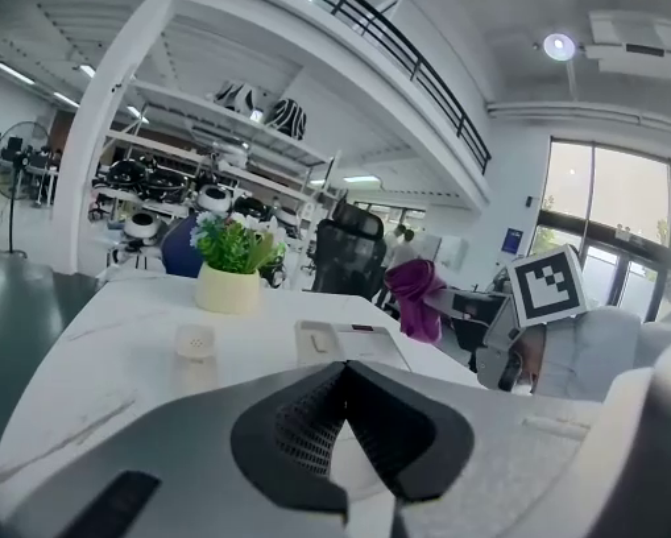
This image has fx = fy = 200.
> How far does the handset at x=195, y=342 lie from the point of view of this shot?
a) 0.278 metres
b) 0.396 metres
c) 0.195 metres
c) 0.195 metres
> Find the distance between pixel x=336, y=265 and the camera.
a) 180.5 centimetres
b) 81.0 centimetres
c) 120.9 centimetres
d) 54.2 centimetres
c) 120.9 centimetres
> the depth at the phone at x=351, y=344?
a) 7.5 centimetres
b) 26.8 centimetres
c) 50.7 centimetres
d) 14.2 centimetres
b) 26.8 centimetres
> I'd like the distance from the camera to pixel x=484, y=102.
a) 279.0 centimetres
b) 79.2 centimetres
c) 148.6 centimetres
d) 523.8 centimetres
a) 279.0 centimetres
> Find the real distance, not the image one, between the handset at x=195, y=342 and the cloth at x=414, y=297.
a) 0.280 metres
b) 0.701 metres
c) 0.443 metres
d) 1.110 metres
a) 0.280 metres
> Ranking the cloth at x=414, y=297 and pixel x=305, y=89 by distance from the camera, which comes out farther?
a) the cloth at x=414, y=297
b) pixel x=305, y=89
b) pixel x=305, y=89
